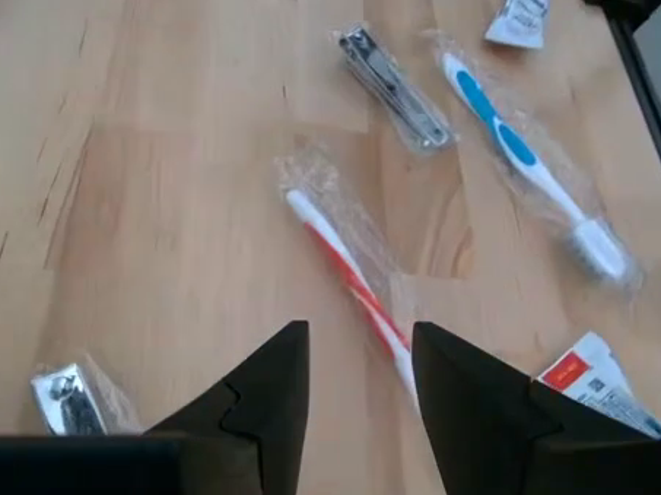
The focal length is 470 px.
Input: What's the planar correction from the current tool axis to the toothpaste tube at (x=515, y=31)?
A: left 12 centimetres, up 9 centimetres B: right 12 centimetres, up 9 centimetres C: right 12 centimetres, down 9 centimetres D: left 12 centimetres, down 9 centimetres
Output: B: right 12 centimetres, up 9 centimetres
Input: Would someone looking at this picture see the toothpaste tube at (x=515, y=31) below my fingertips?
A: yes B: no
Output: B: no
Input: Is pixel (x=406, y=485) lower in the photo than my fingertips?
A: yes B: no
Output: A: yes
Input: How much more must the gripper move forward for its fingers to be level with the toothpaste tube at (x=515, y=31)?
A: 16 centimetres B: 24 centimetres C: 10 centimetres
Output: B: 24 centimetres
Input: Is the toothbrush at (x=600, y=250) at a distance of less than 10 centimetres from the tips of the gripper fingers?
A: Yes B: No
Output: B: No
